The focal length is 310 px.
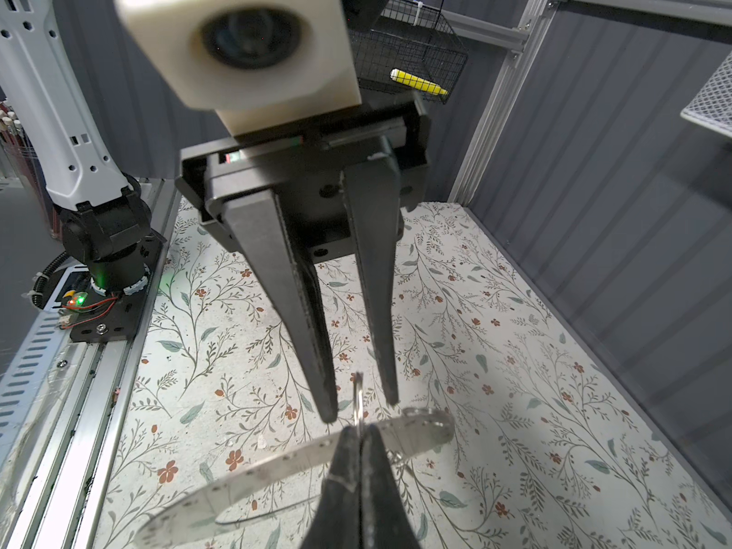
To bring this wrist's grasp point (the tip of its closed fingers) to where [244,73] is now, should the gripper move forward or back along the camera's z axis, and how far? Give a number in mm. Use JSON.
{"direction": "back", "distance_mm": 26}

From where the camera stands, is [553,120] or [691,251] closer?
[691,251]

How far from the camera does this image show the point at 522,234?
74.4 centimetres

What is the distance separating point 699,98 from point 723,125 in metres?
0.043

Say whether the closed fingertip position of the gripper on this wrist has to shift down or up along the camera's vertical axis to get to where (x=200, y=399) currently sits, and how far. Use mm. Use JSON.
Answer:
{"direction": "down", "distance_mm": 93}

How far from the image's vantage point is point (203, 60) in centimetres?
6.3

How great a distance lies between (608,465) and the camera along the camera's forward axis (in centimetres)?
42.4

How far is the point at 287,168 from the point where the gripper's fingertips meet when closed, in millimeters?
91

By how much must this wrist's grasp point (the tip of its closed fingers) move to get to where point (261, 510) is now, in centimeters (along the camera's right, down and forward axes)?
(-10.3, 17.3, 21.6)

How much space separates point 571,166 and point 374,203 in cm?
68.4

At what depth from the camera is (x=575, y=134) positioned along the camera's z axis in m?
0.613

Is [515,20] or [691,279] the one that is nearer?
[691,279]

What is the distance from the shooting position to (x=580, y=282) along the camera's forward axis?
61.7cm

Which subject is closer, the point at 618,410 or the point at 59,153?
the point at 59,153

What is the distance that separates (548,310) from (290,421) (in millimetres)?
530

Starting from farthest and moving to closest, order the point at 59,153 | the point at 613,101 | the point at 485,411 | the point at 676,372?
the point at 613,101 > the point at 676,372 > the point at 485,411 > the point at 59,153

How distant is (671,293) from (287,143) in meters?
0.625

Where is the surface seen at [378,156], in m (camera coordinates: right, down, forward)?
(0.004, -0.041, 0.112)

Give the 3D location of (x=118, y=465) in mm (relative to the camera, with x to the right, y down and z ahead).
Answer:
(-251, 181, 312)

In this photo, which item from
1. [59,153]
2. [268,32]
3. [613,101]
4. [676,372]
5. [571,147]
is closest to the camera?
[268,32]

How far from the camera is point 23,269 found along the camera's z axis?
441 mm

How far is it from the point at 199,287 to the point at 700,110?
0.687 m

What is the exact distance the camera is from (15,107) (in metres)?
0.297

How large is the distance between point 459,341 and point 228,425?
359 mm

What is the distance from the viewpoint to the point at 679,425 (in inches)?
19.02

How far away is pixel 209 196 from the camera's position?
0.368 feet

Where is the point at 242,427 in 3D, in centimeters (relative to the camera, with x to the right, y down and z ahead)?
(-14.4, 16.6, 36.1)
